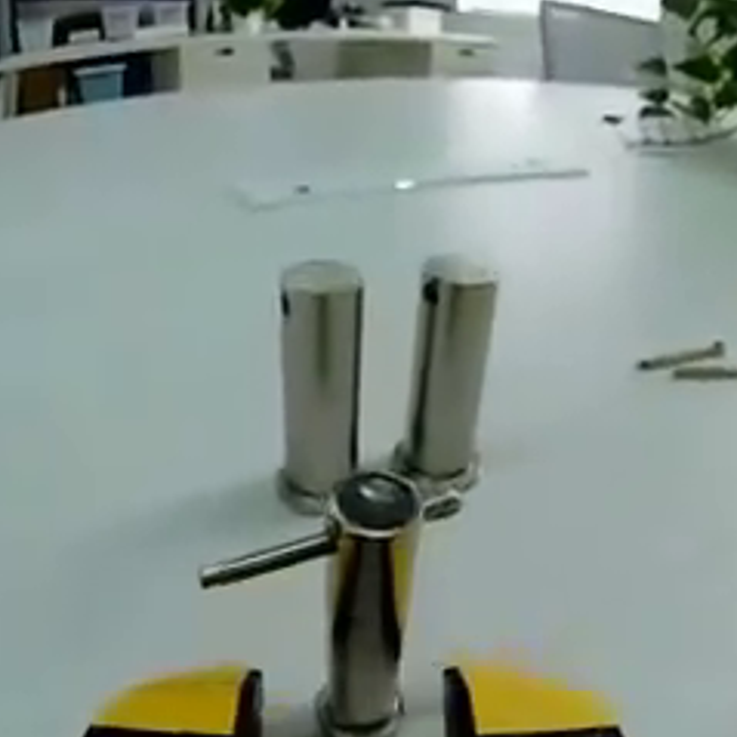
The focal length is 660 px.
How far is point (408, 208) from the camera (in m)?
0.402
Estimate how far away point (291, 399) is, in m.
0.162
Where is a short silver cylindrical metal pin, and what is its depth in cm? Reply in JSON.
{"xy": [319, 291], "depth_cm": 14.5}
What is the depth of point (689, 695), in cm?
12.4
